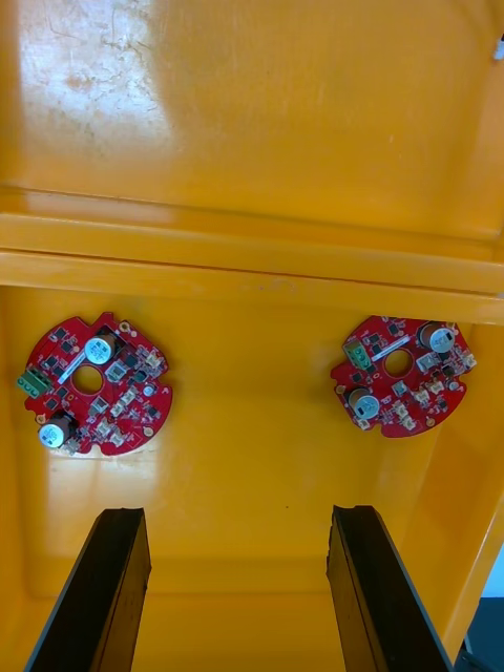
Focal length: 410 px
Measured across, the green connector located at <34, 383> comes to 1.6 cm.
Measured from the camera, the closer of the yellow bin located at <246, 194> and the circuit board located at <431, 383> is the yellow bin.
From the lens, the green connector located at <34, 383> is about 24.5 cm away.
